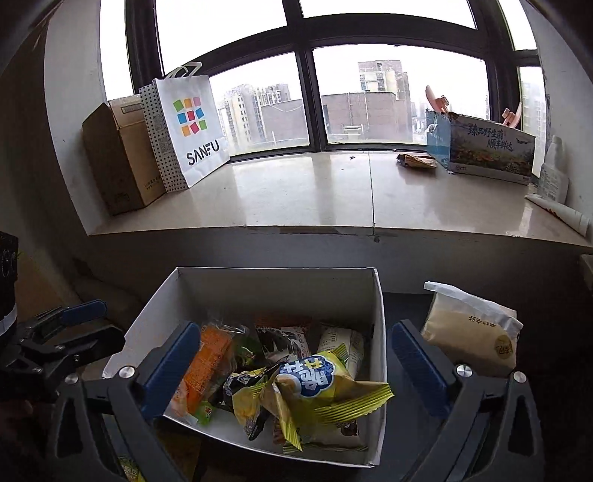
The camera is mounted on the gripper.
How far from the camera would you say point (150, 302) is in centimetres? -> ~25.9 cm
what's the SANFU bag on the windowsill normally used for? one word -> Carrying
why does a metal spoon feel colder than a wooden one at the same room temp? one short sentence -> Metal conducts heat away from your hand faster than wood does.
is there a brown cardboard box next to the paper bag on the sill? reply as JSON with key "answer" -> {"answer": "yes"}
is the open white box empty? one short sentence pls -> No, it has several packaged items in it.
